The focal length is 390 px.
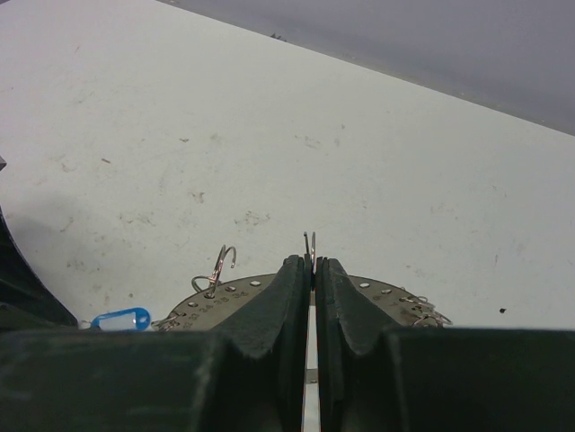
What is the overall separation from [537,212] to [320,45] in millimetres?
449

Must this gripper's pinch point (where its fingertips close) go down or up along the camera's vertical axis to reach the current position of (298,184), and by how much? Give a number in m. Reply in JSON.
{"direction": "up", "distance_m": 0.055}

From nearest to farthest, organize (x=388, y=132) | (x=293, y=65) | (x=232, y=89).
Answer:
(x=388, y=132)
(x=232, y=89)
(x=293, y=65)

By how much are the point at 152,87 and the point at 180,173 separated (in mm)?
177

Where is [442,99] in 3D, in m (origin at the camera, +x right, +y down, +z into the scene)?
(0.236, -0.177, 0.573)

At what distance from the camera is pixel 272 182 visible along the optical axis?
0.46 metres

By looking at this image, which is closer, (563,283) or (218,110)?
(563,283)

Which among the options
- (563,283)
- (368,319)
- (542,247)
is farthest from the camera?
(542,247)

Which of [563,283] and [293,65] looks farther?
[293,65]

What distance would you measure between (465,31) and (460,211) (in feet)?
0.95

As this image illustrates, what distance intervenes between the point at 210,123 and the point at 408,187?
0.27 m

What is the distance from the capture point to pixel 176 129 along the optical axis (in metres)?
0.51

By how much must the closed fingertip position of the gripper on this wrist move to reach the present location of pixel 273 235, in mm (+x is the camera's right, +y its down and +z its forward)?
(-23, 2, 262)

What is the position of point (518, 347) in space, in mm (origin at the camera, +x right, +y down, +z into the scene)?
(20, 11, 32)

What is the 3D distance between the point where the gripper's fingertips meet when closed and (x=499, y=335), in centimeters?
11.7

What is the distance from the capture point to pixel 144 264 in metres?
0.39

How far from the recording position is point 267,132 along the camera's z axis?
1.679 feet

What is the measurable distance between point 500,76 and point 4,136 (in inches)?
26.61

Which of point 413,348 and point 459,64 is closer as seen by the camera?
point 413,348

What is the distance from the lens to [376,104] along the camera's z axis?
21.97 inches

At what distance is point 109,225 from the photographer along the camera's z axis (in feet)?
1.36

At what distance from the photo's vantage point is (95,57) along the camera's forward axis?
1.989 ft

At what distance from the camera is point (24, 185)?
0.45m

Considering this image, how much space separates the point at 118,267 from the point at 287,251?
0.534ft

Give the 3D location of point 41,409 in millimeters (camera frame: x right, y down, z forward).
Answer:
(-19, 15, 32)

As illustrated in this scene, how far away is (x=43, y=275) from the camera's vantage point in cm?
37.8

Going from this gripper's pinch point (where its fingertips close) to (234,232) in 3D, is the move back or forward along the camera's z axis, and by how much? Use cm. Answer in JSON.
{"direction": "forward", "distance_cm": 26.4}
